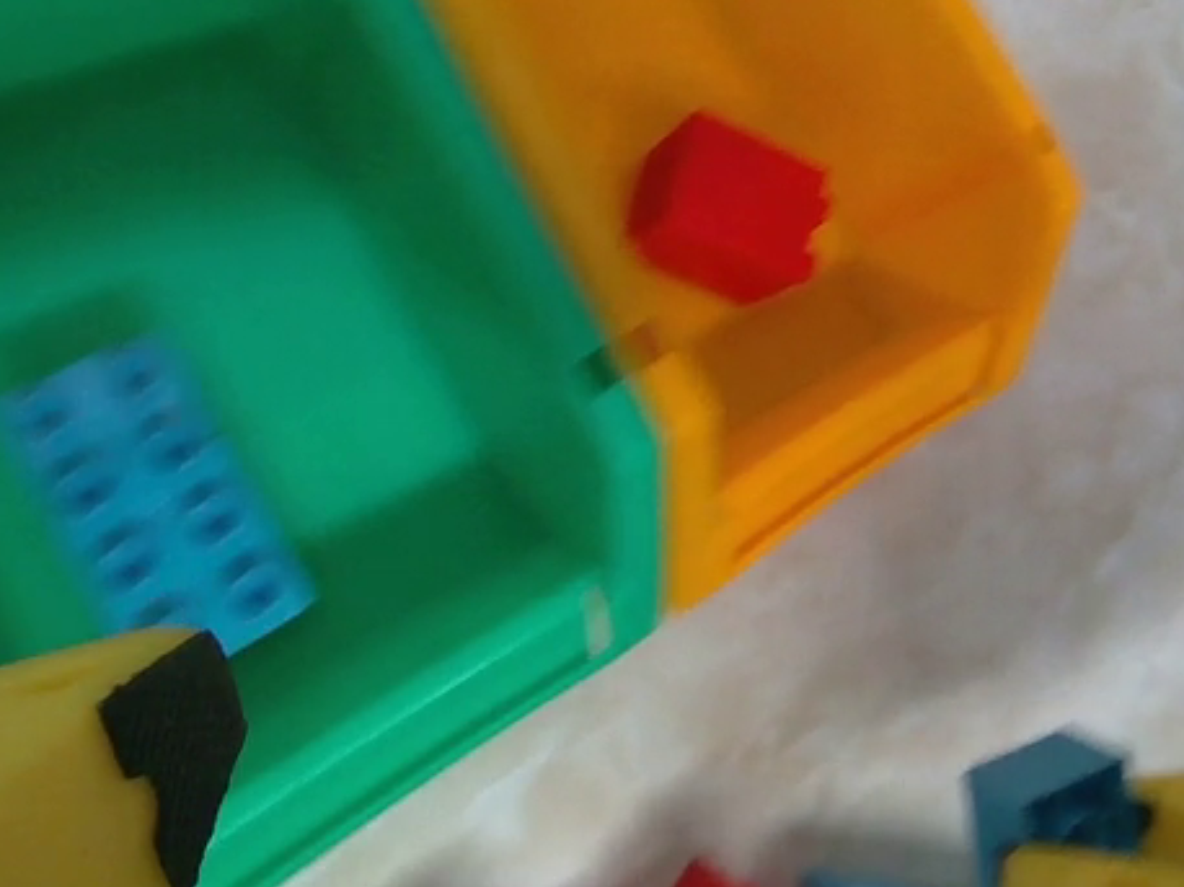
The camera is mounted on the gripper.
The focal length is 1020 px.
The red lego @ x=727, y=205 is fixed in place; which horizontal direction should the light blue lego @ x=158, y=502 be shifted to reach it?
Right.
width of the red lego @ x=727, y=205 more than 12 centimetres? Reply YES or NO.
NO.
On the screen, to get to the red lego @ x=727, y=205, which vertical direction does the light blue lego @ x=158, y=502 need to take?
Up.
